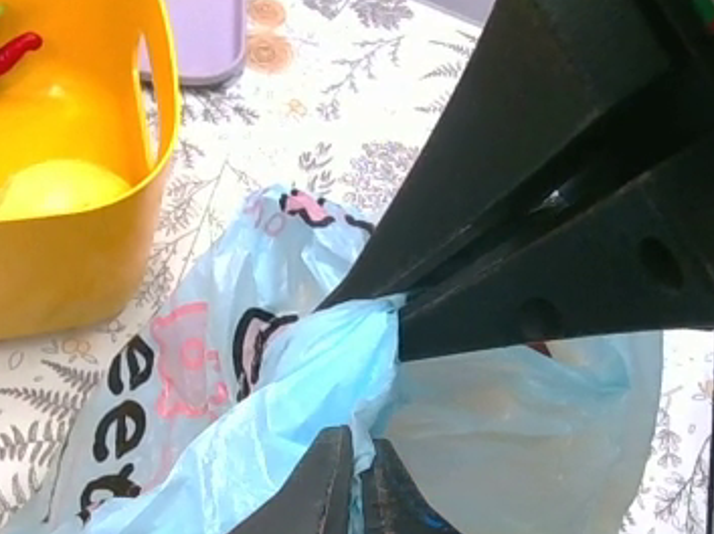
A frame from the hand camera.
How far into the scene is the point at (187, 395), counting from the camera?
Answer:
Around 0.234 metres.
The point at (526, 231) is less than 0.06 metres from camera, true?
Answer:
No
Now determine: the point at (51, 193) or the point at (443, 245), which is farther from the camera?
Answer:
That's the point at (51, 193).
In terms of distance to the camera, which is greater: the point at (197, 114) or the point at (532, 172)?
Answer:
The point at (197, 114), I'd say.
